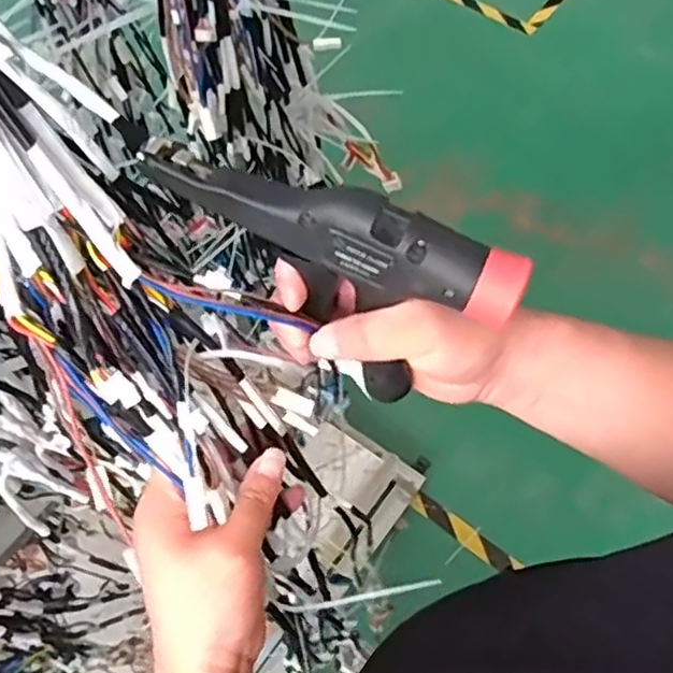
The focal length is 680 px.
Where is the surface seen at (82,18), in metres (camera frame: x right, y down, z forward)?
(-0.249, -0.312, 0.665)

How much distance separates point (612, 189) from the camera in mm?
1966

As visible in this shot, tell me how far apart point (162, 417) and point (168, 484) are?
0.04 m

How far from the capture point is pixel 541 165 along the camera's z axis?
6.660 feet

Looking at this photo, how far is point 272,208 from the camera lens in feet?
1.08

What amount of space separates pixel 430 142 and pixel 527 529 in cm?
127.4

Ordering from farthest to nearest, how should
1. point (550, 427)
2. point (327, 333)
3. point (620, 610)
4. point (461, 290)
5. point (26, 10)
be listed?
point (26, 10), point (550, 427), point (327, 333), point (461, 290), point (620, 610)

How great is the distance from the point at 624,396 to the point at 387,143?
78.25 inches

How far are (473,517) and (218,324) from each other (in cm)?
121.8

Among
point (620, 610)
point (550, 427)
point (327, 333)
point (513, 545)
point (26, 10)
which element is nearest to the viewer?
point (620, 610)

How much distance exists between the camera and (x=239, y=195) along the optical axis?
33.2 cm

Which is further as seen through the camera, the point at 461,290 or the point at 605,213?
the point at 605,213

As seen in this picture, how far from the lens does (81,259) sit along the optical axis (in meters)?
0.34

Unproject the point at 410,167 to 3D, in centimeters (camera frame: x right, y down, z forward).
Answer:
(24.3, -55.9, 225.0)

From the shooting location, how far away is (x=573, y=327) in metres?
0.39

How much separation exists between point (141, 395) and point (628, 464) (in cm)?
29.4

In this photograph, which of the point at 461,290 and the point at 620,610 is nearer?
the point at 620,610

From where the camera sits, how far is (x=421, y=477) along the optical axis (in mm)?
1471

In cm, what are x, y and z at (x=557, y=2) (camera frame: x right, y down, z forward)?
(70.1, -106.0, 217.7)

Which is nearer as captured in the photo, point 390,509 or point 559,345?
point 559,345

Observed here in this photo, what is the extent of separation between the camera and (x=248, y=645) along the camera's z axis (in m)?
0.36

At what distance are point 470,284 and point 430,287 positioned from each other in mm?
18

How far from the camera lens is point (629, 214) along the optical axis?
1961mm
